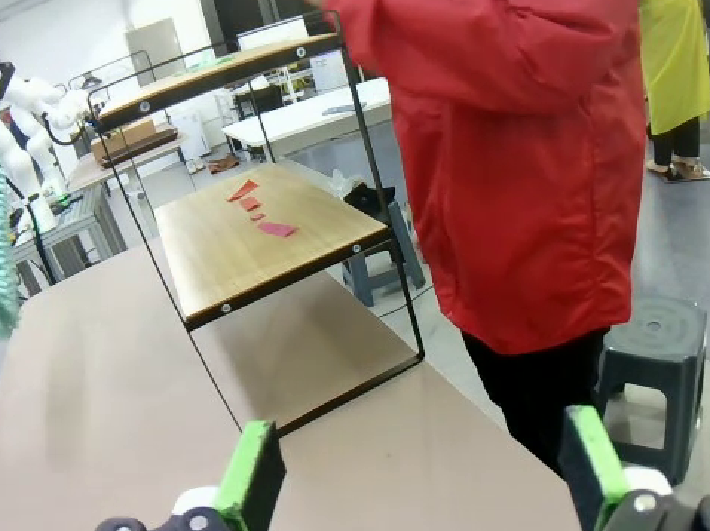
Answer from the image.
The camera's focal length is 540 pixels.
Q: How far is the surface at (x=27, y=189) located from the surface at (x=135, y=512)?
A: That's roughly 85.3 in.
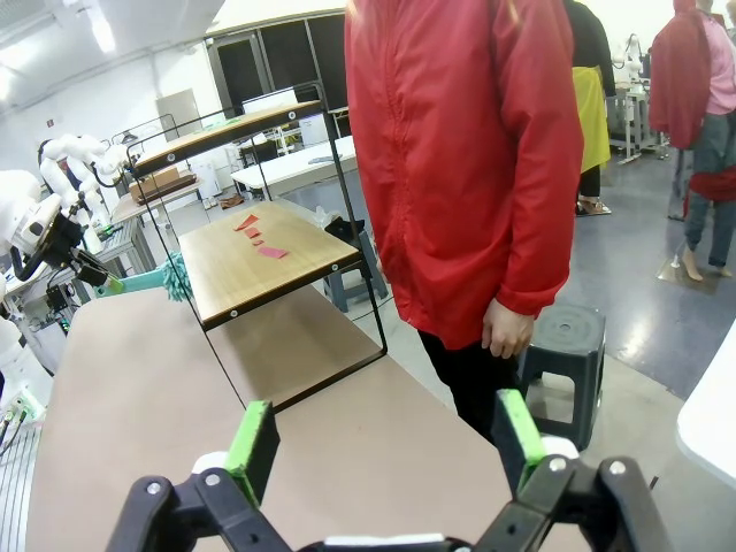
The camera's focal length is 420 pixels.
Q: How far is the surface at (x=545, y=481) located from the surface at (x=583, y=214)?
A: That's roughly 117.9 in.
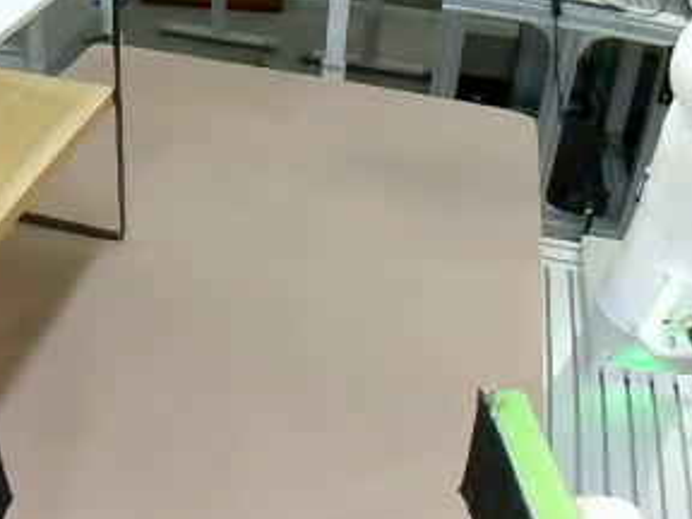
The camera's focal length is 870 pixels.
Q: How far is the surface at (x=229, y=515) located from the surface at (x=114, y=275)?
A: That's roughly 10.8 in.
